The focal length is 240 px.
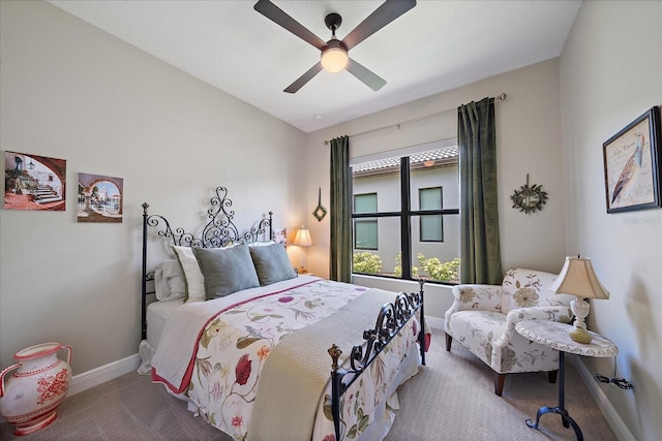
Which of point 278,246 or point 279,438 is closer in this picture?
point 279,438

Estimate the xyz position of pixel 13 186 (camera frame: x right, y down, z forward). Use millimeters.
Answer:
(-2209, -238, 1695)

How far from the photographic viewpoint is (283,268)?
277 cm

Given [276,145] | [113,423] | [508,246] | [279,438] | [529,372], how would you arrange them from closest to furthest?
[279,438] → [113,423] → [529,372] → [508,246] → [276,145]

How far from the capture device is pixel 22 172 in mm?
1728

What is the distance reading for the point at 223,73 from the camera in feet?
8.95

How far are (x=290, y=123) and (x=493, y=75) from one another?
284 cm

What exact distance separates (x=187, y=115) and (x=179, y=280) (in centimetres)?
180

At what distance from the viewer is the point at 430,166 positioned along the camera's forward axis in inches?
137

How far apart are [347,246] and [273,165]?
1.69 meters

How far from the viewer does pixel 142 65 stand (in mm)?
2369

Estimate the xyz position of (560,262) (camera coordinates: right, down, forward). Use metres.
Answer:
(2.33, 0.43, 2.47)

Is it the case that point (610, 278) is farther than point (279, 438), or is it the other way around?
point (610, 278)

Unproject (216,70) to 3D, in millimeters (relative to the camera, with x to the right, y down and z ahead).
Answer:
(-1255, -1647, 2672)

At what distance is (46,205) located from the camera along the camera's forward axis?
71.9 inches

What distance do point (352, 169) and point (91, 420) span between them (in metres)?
3.74

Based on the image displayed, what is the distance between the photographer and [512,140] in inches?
107

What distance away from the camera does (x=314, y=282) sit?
268 centimetres

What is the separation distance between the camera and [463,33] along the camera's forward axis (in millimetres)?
2166

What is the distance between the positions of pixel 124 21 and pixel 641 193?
3771 mm

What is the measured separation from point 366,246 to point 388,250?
39 centimetres

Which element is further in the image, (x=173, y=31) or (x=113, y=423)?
(x=173, y=31)

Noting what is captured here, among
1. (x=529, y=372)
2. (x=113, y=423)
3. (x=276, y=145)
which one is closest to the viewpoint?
(x=113, y=423)
